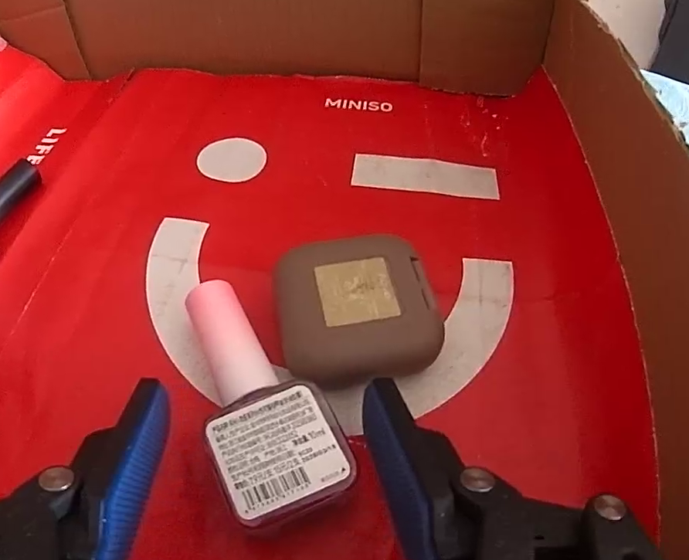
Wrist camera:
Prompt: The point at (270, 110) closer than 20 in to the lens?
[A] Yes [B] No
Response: [A]

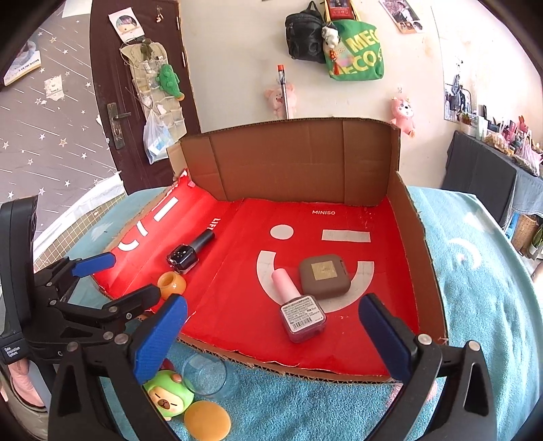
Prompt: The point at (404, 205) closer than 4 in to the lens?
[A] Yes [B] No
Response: [B]

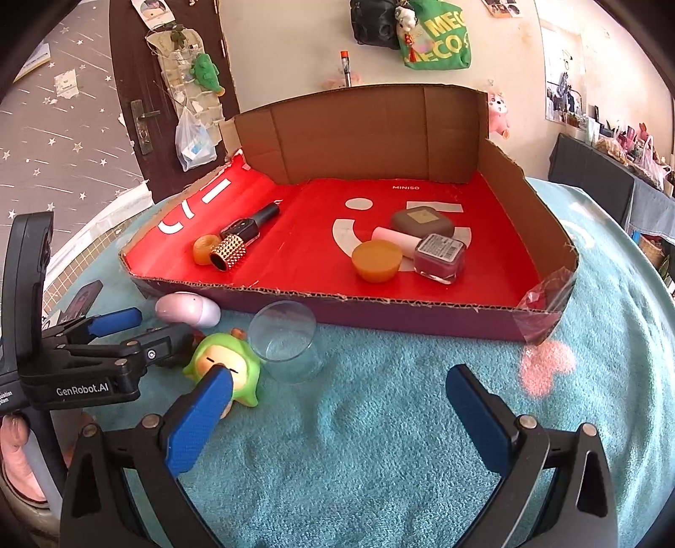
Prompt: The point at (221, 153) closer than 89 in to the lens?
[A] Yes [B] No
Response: [A]

